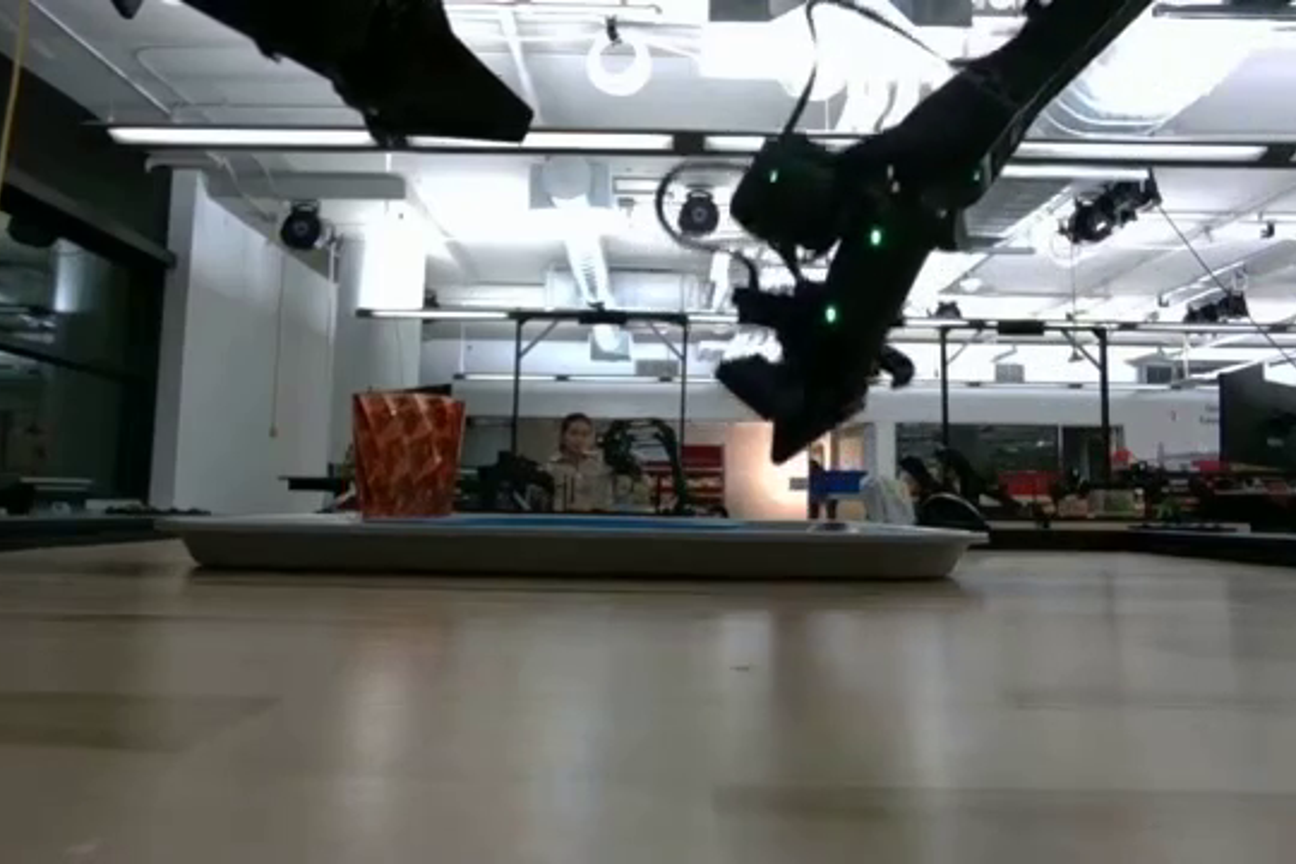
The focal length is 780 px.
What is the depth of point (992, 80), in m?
0.479
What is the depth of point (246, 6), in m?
0.390
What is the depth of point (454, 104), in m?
0.416
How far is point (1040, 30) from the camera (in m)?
0.477
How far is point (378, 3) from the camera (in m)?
0.341
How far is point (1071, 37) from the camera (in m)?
0.470
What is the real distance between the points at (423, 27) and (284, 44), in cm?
7.8
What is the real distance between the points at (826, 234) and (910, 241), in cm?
5.8
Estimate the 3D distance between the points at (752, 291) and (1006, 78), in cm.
20.2
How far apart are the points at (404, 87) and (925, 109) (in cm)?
31.1
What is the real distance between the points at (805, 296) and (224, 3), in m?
0.377
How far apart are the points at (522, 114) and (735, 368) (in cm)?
20.1
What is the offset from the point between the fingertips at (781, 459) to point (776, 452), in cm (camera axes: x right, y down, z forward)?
-0.5, -0.6, -0.6
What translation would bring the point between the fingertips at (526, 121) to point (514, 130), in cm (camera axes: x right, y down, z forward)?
-0.9, 0.2, 1.0
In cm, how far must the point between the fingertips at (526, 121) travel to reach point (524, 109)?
1.7
